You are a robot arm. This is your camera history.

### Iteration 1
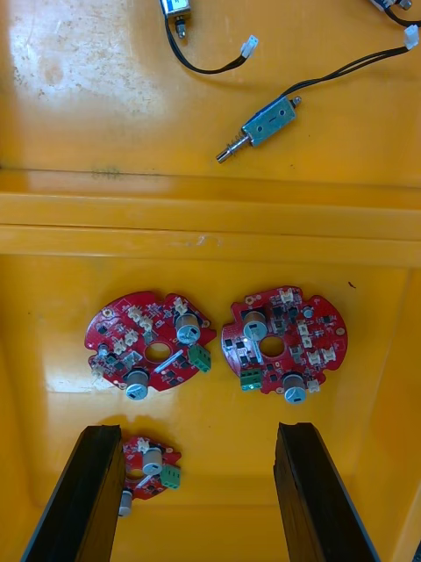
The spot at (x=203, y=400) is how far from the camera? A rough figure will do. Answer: Approximately 29 cm.
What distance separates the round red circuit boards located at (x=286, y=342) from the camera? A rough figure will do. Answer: The round red circuit boards located at (x=286, y=342) sit about 26 cm away.
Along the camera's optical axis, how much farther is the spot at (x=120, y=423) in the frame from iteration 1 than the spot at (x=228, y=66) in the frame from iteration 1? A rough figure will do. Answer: The spot at (x=120, y=423) in the frame from iteration 1 sits 9 cm further back.
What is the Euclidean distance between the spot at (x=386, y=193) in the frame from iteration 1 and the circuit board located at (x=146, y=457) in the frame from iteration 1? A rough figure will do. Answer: Estimated: 26 cm.

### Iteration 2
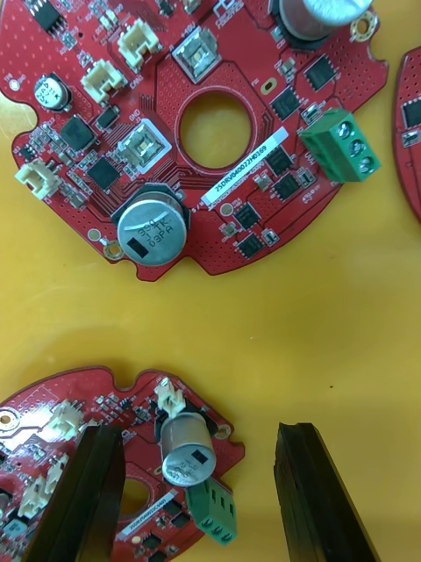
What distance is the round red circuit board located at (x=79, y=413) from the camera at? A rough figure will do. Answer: I'd say 11 cm.

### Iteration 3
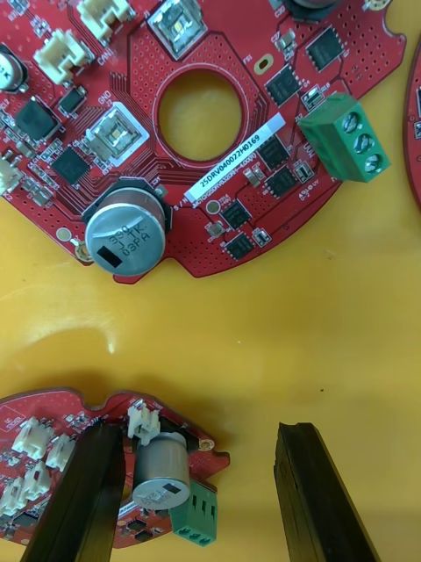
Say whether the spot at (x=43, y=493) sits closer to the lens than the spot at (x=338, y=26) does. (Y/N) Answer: N
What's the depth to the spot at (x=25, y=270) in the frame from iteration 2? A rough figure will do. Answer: About 11 cm.

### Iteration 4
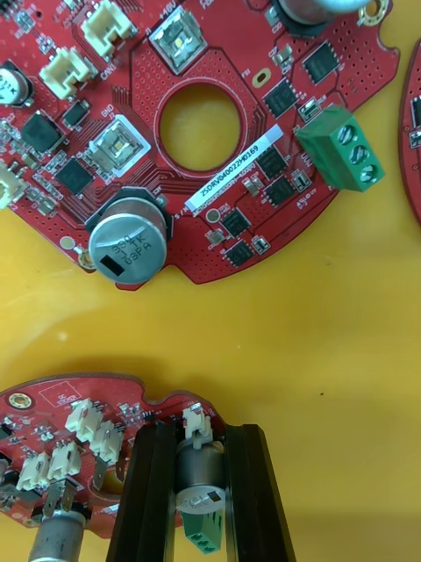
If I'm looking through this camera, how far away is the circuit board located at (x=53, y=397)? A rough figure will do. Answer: Approximately 10 cm.

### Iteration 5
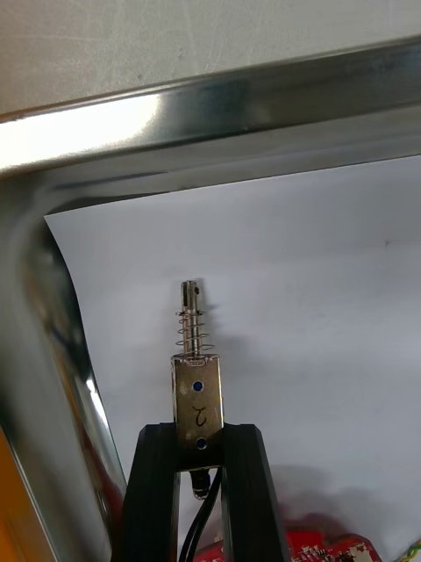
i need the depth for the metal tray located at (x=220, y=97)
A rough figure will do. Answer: Somewhere near 7 cm.
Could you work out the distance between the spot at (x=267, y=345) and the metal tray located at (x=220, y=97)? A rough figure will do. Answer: Roughly 8 cm in a straight line.
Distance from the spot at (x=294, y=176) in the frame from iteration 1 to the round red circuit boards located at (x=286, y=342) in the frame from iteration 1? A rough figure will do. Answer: They're about 12 cm apart.
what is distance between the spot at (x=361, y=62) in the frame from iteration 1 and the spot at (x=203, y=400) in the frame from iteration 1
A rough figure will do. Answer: roughly 26 cm
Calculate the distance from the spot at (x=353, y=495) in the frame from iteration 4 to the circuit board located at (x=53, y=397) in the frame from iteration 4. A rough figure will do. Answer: Around 12 cm.
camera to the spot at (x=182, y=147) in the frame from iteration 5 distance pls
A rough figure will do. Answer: Its depth is about 7 cm.
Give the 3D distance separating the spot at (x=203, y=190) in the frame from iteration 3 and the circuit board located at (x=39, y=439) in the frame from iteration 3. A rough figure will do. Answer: That's roughly 8 cm.
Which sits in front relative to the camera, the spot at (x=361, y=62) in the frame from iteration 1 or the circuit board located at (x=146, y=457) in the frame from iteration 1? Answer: It's the spot at (x=361, y=62) in the frame from iteration 1.
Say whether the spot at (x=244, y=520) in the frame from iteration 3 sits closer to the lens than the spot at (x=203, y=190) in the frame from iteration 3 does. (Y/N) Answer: N
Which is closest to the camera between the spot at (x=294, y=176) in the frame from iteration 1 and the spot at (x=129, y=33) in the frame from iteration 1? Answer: Pretty sure it's the spot at (x=129, y=33) in the frame from iteration 1.
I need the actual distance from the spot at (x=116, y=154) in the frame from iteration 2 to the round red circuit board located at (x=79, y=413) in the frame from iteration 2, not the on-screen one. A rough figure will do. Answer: The distance is about 8 cm.
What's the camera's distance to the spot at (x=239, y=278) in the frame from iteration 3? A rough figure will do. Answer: 10 cm from the camera.
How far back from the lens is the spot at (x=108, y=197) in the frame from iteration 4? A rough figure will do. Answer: 8 cm or so.
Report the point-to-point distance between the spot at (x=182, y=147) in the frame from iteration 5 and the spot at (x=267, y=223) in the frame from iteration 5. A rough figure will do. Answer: The distance is about 4 cm.
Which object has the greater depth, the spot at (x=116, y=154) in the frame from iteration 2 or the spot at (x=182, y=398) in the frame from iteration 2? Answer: The spot at (x=182, y=398) in the frame from iteration 2 is the more distant one.
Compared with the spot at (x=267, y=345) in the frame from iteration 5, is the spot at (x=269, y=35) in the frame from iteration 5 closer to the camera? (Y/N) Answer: Y
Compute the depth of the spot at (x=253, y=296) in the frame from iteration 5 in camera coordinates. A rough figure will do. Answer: It's roughly 11 cm from the lens.
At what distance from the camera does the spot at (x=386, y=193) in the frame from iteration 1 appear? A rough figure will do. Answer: I'd estimate 21 cm.
